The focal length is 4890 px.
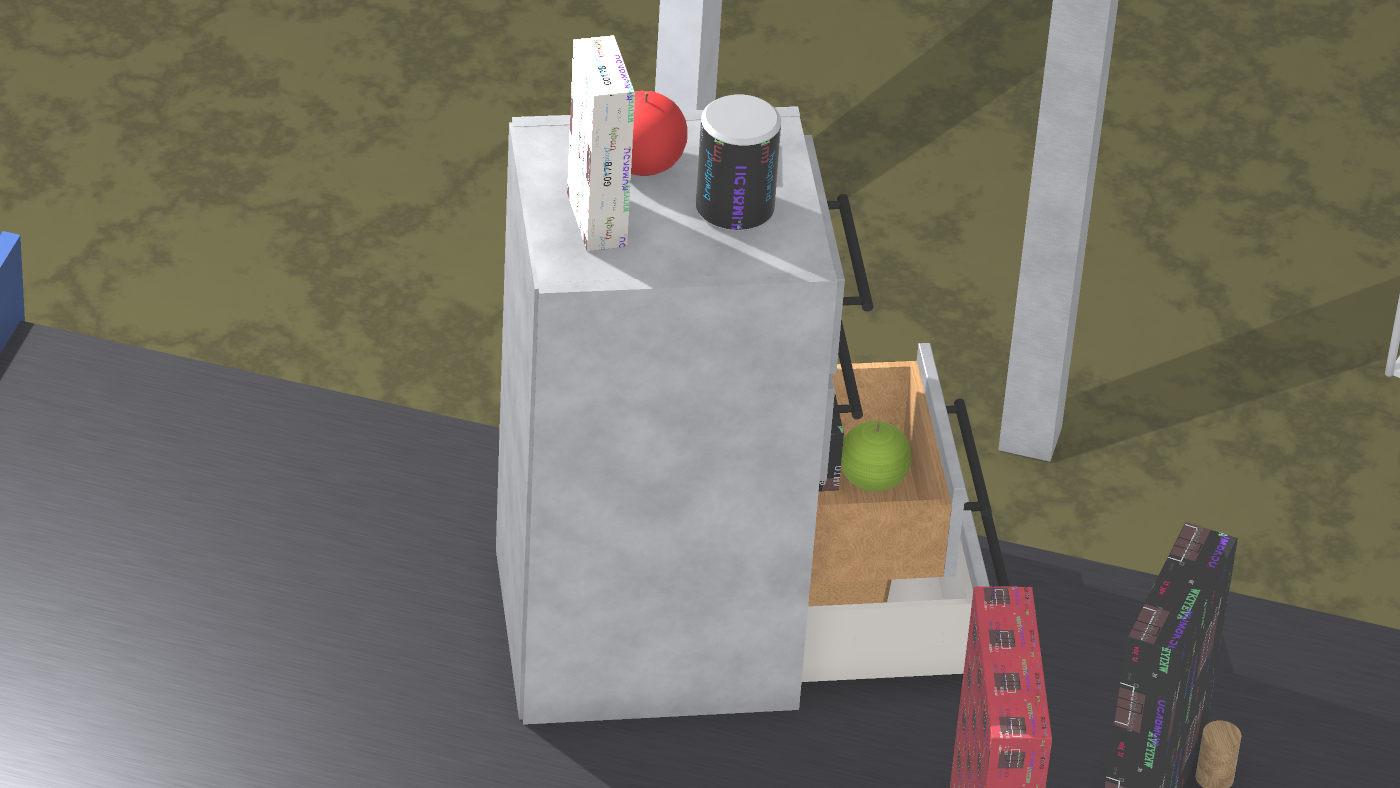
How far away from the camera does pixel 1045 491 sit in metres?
6.42

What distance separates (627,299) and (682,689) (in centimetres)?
51.5

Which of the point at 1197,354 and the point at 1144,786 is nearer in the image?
the point at 1144,786

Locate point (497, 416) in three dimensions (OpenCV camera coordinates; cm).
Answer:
(-26.8, 3.0, 647.2)

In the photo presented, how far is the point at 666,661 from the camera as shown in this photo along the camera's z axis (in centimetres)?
481.1

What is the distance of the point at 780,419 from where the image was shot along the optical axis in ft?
15.15

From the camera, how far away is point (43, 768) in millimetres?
4766

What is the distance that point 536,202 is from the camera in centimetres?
457.7

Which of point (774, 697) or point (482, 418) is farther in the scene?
point (482, 418)

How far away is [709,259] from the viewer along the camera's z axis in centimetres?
452.7

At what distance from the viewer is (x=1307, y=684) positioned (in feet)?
16.22

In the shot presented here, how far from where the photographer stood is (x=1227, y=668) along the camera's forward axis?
495.5cm

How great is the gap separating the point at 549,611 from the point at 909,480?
1.358 feet

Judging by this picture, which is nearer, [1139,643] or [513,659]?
[1139,643]

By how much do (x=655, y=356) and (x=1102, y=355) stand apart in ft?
7.10

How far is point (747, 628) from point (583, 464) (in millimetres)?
284

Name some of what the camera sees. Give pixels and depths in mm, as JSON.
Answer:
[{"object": "box", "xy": [600, 142], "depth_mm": 4444}]

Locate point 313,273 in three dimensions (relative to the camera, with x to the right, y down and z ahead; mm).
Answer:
(-528, -164, 6674)
